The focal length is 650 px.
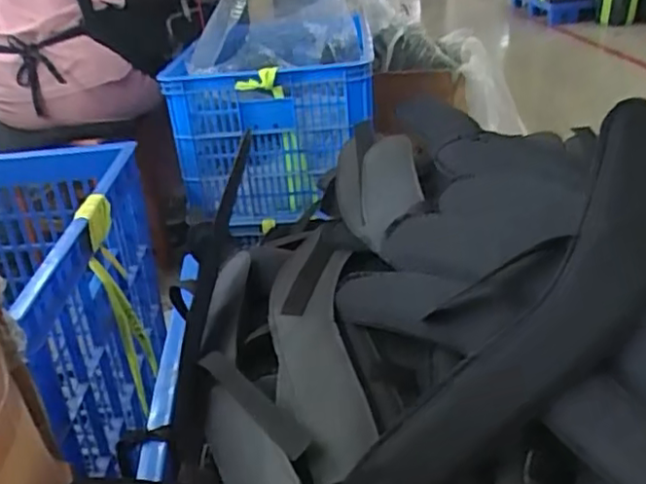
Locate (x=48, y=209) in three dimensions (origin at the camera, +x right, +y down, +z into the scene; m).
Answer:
(-0.559, -0.065, 1.296)

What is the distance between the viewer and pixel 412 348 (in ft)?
2.073

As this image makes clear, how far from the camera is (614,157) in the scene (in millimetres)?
584

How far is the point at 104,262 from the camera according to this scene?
1015 millimetres

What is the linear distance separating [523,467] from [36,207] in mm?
1093

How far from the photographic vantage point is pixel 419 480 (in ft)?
1.712

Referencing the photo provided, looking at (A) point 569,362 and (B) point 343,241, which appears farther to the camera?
(B) point 343,241

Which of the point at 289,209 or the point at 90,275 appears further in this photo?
the point at 289,209

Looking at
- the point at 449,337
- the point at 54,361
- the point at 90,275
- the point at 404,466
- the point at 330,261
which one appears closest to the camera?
the point at 404,466

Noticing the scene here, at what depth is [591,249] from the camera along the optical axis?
57.4 centimetres

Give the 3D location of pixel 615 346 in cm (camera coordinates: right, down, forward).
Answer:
(24.3, 8.7, 54.3)

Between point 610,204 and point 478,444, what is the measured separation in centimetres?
24.2

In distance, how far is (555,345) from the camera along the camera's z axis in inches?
21.60

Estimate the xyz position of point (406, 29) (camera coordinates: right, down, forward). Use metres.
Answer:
(0.240, -0.613, 1.884)

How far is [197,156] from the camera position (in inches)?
50.93

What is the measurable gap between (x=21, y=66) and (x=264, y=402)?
3.468 feet

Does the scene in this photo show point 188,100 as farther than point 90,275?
Yes

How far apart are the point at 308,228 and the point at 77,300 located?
348 millimetres

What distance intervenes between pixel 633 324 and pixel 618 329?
1.3cm

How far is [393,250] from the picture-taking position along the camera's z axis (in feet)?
2.321

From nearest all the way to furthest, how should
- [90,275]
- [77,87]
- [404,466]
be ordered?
[404,466], [90,275], [77,87]

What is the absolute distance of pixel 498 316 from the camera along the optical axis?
1.916 ft

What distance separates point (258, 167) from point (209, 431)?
2.413 ft
